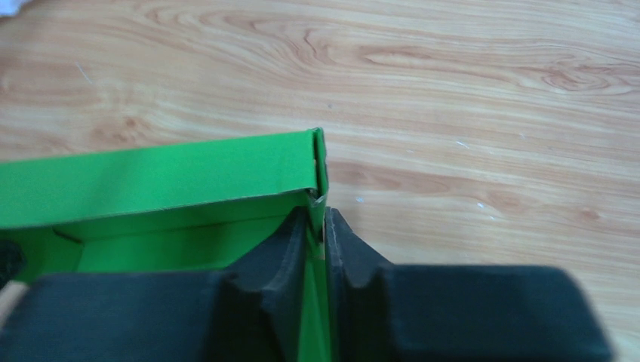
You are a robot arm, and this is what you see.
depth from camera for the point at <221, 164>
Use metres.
0.110
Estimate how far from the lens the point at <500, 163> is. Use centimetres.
19.4
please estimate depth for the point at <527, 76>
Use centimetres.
22.3
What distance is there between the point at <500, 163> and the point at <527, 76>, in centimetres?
7.7
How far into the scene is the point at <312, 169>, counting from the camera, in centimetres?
11.0
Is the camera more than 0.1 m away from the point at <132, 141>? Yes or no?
yes
